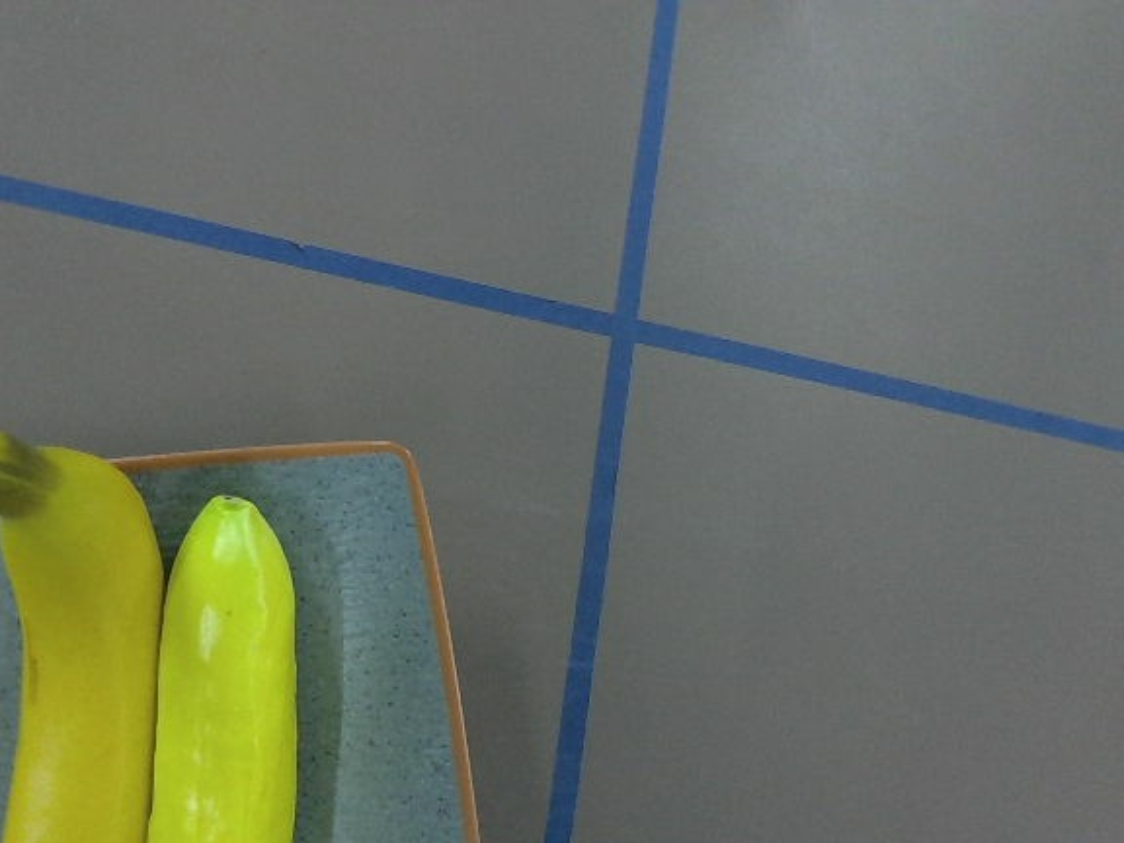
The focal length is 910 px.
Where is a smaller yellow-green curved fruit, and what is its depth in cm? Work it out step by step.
Position in the image: (223, 760)
Endpoints: (159, 714), (295, 726)
Apparent span = √((295 − 159)² + (726 − 714)²) = 137 px
Physical span ≈ 3.7 cm
Distance from the camera = focal length × physical span / apparent span = 910 × 3.7 / 137 = 24.6 cm
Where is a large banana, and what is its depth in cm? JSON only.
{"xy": [80, 555], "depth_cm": 23.0}
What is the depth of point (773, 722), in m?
0.357
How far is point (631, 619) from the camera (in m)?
0.353
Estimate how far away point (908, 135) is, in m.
0.418
